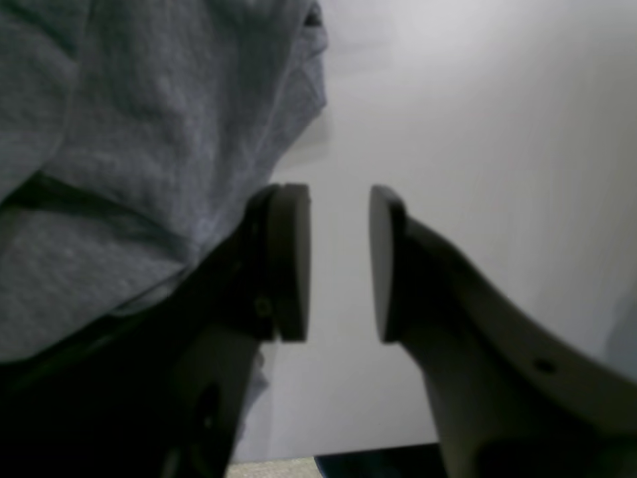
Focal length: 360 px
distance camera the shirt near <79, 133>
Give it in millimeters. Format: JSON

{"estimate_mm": 145}

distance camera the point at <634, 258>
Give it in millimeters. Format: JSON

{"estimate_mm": 295}

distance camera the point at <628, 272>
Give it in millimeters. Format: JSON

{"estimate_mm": 293}

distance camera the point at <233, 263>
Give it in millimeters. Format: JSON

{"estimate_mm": 83}

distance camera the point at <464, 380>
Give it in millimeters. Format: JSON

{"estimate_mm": 65}

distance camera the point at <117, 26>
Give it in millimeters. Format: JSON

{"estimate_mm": 142}

